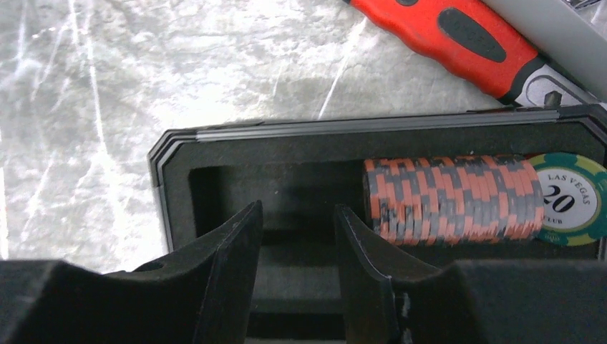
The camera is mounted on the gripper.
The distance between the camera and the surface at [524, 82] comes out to 16.1 centimeters.
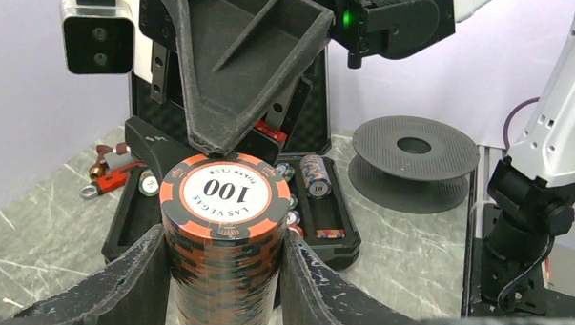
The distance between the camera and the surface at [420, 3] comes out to 28.4 centimeters.
